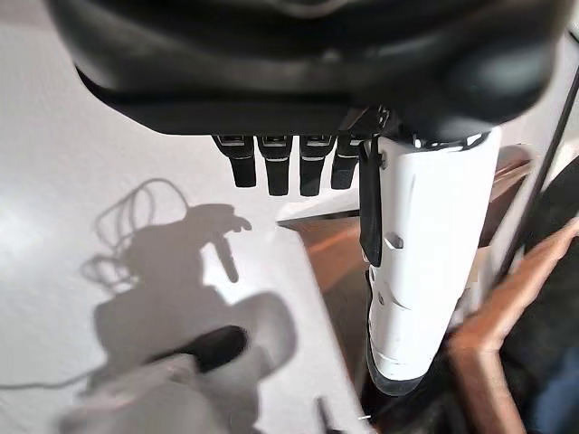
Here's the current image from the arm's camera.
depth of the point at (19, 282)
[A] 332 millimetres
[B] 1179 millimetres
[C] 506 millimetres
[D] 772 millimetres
[C]

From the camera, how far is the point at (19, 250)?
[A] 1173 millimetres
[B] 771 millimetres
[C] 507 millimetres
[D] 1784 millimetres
[C]

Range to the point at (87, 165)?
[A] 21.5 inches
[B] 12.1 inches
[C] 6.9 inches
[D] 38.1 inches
[A]

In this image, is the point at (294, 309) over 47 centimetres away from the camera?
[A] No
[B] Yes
[B]

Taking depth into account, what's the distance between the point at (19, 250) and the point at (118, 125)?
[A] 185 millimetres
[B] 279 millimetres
[B]

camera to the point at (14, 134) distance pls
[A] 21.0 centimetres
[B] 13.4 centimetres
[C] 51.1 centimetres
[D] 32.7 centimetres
[C]

